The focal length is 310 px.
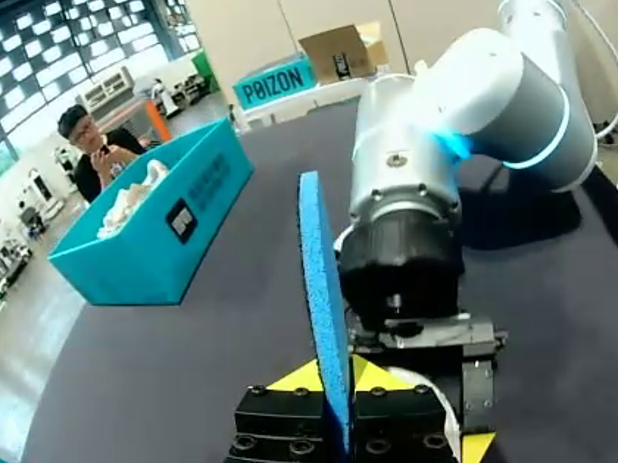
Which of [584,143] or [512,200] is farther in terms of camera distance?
[512,200]

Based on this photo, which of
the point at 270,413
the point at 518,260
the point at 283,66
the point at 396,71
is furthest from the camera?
the point at 396,71

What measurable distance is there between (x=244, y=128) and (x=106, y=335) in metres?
1.34

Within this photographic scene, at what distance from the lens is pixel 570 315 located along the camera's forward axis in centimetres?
20.1

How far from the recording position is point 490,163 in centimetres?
40.7

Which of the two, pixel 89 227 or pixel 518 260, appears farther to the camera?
pixel 89 227

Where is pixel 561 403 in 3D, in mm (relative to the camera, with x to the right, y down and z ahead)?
(192, 135, 153)

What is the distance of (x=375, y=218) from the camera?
0.22 metres

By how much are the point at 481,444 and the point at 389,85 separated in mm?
332

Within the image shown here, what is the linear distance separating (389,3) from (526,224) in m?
1.90

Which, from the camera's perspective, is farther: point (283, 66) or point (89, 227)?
point (283, 66)

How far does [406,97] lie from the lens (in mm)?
276

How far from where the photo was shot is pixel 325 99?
4.522ft

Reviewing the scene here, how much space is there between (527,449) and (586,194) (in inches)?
13.00

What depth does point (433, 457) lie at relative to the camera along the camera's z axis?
0.192 feet

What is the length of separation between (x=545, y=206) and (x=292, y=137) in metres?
0.61

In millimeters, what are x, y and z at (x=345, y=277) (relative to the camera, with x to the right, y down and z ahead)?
(19, 25, 166)

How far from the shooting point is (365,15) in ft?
5.40

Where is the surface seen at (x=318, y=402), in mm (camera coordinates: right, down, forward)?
(2, 50, 82)

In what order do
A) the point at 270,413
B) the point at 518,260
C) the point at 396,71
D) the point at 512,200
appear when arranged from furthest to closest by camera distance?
the point at 396,71 > the point at 512,200 > the point at 518,260 > the point at 270,413

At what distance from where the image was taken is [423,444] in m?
0.06

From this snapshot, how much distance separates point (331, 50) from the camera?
3.961 feet

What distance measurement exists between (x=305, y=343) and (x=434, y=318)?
0.516 ft
